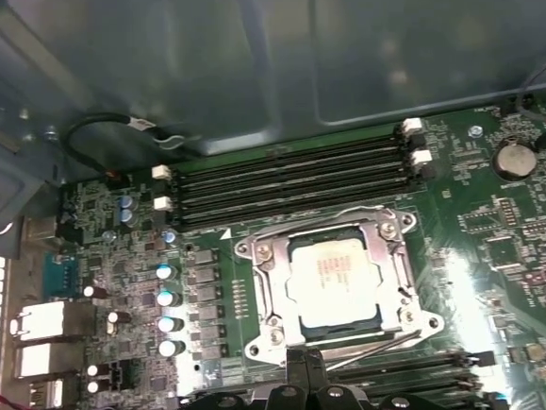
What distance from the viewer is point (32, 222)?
0.211 m

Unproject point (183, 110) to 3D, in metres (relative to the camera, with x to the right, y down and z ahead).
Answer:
(-0.047, -0.050, 0.198)

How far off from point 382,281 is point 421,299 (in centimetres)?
2.3

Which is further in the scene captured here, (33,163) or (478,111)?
(478,111)

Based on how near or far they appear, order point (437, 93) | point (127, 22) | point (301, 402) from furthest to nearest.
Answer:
point (437, 93) → point (127, 22) → point (301, 402)

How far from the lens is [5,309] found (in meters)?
0.185

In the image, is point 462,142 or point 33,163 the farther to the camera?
point 462,142

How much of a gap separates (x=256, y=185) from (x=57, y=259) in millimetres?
125

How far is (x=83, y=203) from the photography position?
0.788ft

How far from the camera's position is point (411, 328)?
184mm

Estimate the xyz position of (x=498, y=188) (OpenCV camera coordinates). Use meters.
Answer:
(0.127, -0.009, 0.205)

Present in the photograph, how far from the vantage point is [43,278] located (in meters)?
0.212

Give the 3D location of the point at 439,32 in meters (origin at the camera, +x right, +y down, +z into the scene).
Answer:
(0.075, -0.077, 0.166)

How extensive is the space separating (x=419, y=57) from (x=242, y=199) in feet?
0.393

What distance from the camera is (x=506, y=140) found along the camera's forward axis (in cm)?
20.6

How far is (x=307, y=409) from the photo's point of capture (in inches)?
4.44

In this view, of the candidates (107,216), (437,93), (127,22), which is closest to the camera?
(127,22)

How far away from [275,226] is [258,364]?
7.5 cm

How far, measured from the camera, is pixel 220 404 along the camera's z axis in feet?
0.337

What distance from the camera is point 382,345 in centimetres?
18.5

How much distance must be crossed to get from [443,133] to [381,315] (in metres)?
0.114

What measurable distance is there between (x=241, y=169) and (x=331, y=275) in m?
0.084

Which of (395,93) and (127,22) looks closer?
(127,22)
